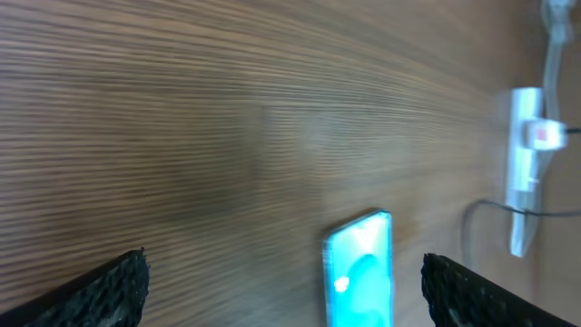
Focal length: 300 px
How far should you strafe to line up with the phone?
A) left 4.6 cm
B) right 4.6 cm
B
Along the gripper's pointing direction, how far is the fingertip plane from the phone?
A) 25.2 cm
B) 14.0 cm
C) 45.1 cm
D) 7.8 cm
D
